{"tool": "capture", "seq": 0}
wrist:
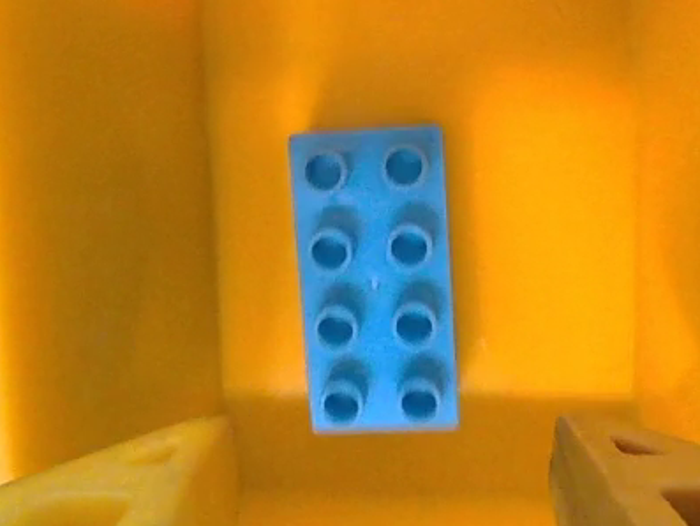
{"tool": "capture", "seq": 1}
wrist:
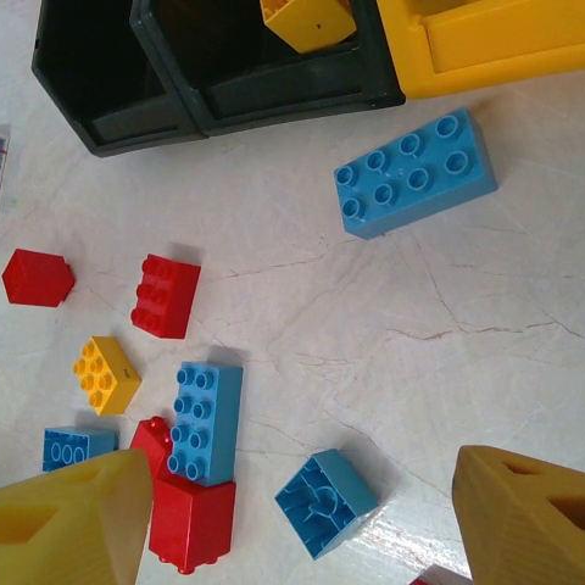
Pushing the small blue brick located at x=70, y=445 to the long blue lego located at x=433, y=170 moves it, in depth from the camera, closer
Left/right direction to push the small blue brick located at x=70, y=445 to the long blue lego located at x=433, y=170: right.
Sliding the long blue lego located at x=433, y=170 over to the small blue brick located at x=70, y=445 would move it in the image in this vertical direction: down.
